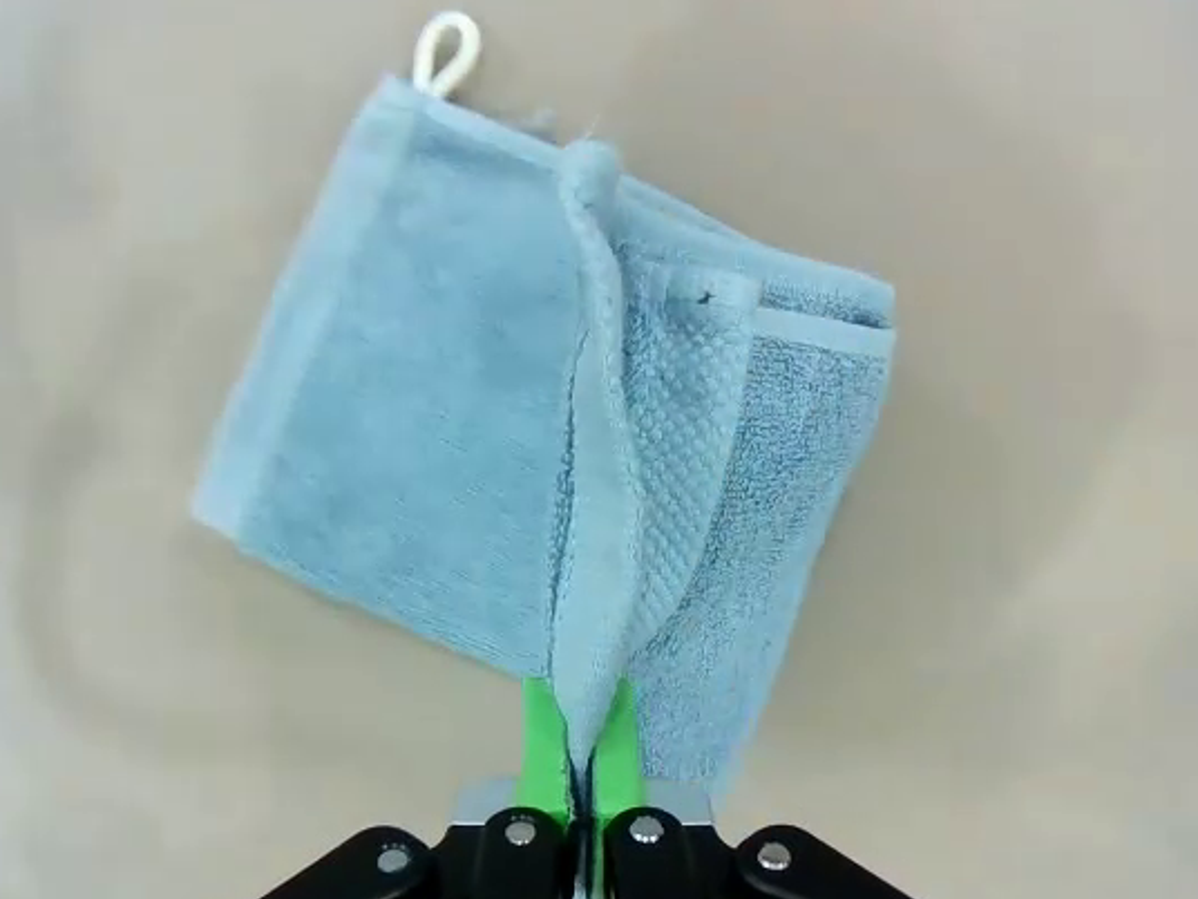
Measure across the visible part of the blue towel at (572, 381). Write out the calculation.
Physical span ≈ 17.0 cm
Edges: (452, 644), (659, 193)
Span in pixels = √((659 - 452)² + (644 - 193)²) = 496 px
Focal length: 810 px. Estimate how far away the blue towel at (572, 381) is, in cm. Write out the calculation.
Depth = focal length × physical span / span in pixels = 810 × 17.0 / 496 = 27.8 cm
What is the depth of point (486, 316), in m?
0.26
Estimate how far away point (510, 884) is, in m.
0.09
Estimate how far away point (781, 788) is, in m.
0.29
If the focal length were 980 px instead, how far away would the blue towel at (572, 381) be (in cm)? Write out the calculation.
Depth = focal length × physical span / span in pixels = 980 × 17.0 / 496 = 33.6 cm
